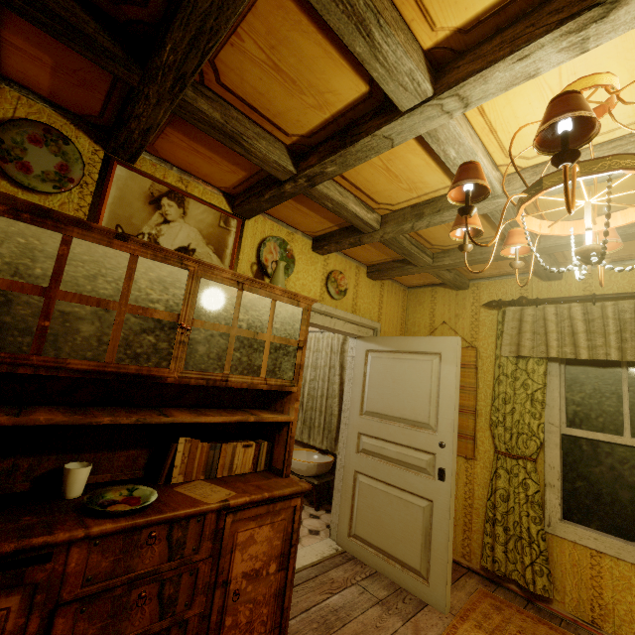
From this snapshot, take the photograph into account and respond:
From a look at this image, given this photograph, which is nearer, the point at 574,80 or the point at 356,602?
the point at 574,80

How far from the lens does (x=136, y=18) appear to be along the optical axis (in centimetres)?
123

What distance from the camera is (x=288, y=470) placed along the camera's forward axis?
2143 millimetres

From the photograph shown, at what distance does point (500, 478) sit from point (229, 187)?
3.41 m

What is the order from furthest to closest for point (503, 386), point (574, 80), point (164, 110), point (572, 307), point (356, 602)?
point (503, 386) > point (572, 307) > point (356, 602) > point (164, 110) > point (574, 80)

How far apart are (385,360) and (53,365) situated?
2593 millimetres

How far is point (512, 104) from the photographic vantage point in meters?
1.40

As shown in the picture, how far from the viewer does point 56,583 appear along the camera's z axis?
1.20 m

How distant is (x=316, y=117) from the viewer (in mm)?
1600

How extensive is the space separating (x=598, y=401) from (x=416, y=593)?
220cm

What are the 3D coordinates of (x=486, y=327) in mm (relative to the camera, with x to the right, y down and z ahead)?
(1801, 111, 3381)

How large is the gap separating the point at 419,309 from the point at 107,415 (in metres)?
3.43

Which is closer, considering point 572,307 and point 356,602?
point 356,602

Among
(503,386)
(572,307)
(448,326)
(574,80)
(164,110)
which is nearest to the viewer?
(574,80)

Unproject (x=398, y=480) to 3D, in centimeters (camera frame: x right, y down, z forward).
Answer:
(72, 145, 283)

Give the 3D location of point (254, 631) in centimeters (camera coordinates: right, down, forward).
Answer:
(-35, 175, 177)

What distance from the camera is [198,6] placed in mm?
1047

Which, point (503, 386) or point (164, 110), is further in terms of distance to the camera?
point (503, 386)

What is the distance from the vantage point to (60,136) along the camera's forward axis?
1.71 meters

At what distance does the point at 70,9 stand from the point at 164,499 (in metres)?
2.08

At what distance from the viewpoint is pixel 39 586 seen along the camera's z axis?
1.09 meters

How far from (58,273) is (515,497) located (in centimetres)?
366

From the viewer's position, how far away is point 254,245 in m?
2.57
